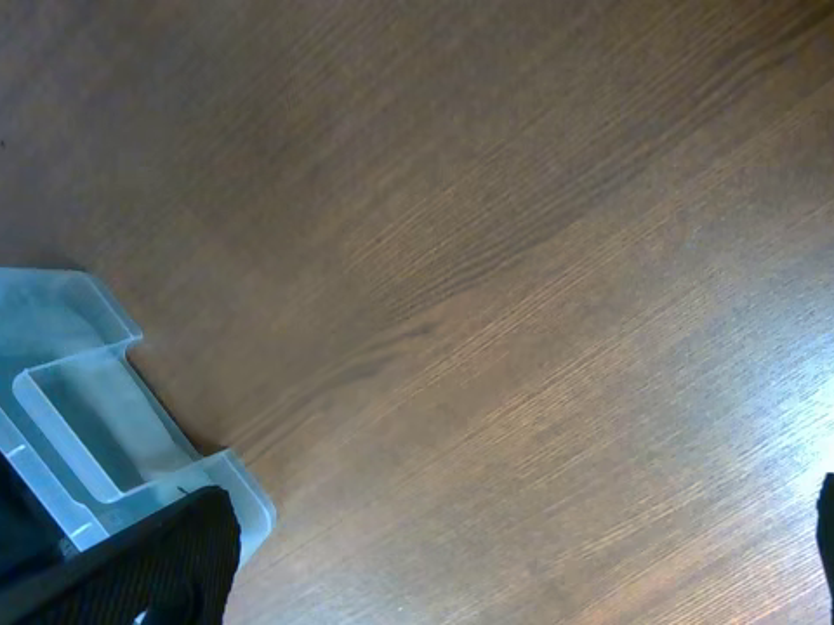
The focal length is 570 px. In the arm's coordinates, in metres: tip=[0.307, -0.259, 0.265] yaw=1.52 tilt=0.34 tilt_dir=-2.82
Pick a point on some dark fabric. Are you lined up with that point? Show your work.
Dark fabric: at (6, 540)
Where the gripper would land: (560, 317)
Error right in the image ~ -0.346 m
Error up in the image ~ -0.145 m
Image right, in the arm's axes = (cos(yaw), sin(yaw)) = (cos(1.52), sin(1.52)) = (0.051, 0.999)
Image up, in the arm's axes = (-sin(yaw), cos(yaw)) = (-0.999, 0.051)
Move = error right * image right + error up * image up = -0.346 * (0.051, 0.999) + (-0.145) * (-0.999, 0.051) = (0.127, -0.353) m
Target = tip + move = (0.307, -0.259) + (0.127, -0.353) = (0.434, -0.612) m
Length of the move = sqrt(0.127**2 + (-0.353)**2) = 0.375 m
Lined up (within 0.02 m)? 0.375 >= 0.02, so no
